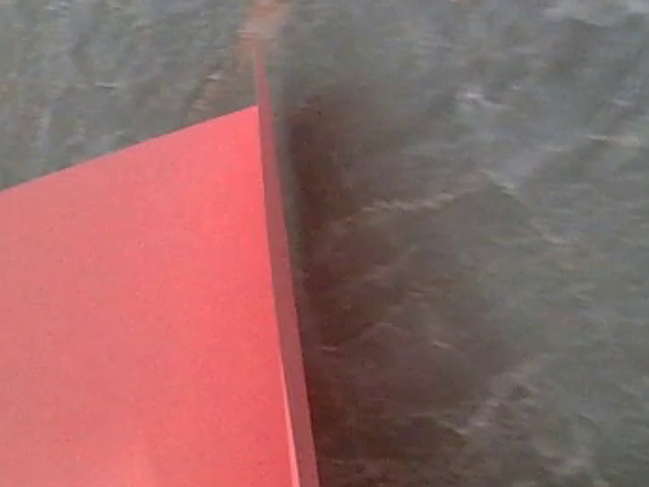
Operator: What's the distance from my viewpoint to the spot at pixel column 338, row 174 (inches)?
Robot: 5.1 inches.
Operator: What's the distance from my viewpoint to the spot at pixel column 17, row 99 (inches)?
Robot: 8.3 inches.
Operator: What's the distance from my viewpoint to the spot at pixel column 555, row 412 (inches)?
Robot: 4.0 inches.
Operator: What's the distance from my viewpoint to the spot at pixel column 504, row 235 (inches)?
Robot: 4.2 inches.
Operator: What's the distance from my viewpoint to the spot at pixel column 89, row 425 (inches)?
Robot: 4.7 inches.
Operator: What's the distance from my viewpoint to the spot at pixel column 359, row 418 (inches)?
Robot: 4.8 inches.
